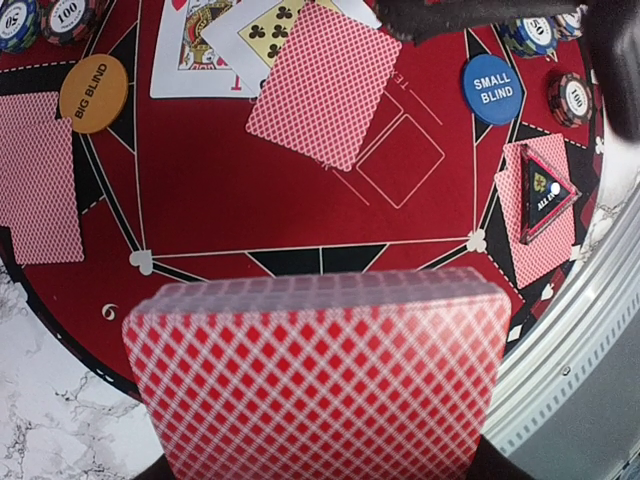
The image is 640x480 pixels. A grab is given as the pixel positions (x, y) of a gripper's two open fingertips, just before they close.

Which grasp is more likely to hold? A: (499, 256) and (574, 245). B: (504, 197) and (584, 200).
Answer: B

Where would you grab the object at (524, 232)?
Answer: [[507, 201], [582, 194]]

